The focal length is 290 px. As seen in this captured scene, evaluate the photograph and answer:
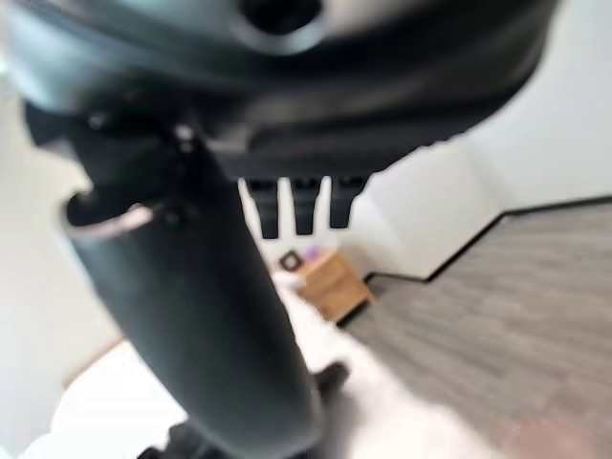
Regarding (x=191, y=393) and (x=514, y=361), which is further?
(x=514, y=361)

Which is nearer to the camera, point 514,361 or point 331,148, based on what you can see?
point 331,148

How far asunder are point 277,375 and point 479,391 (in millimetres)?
1204

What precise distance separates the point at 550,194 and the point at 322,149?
2055 millimetres

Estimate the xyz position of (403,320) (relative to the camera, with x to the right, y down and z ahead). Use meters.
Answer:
(0.567, 0.477, 1.668)

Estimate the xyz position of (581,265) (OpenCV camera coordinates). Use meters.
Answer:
(1.092, 0.107, 1.131)

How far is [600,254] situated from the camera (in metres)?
1.11

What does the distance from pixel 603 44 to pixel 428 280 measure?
131.7 centimetres

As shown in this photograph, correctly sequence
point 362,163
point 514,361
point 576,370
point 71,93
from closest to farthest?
point 71,93, point 362,163, point 576,370, point 514,361

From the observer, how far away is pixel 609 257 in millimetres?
1069

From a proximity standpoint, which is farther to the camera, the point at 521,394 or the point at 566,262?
the point at 566,262

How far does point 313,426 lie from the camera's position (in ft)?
0.26

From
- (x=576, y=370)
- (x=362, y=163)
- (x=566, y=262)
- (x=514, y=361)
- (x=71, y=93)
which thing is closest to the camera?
(x=71, y=93)

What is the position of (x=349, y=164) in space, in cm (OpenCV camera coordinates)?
(1.2, -2.0, 8.0)

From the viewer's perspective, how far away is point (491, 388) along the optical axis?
0.96 m

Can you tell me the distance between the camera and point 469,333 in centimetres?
124.1

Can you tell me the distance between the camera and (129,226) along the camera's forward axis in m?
0.05

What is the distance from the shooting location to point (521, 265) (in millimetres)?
1374

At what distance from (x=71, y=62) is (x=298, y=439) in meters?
0.09

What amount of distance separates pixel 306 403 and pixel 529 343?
126.0 cm

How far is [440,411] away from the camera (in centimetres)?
29.0

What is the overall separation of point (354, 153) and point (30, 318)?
2.18 metres

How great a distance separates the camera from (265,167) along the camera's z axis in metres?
0.08
